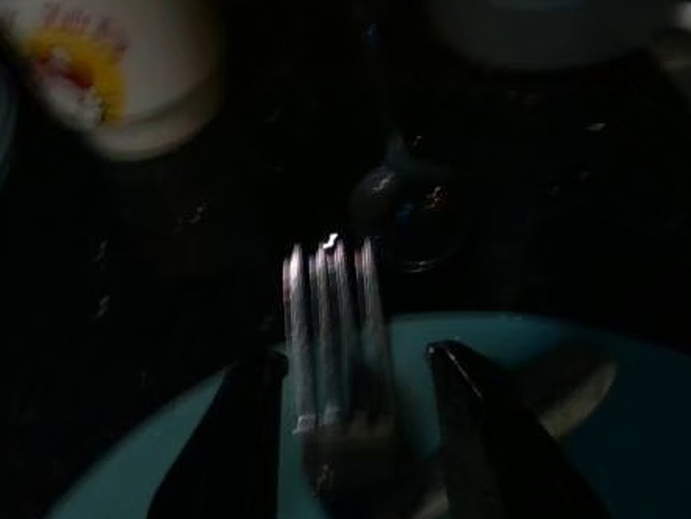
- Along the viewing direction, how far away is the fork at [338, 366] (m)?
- roughly 0.151 m
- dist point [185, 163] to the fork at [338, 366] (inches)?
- roughly 5.9 in
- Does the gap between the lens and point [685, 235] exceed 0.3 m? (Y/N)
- N
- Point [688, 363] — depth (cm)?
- roughly 14.6 cm
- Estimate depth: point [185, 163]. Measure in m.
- roughly 0.269 m
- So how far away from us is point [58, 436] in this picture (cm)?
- roughly 19.4 cm
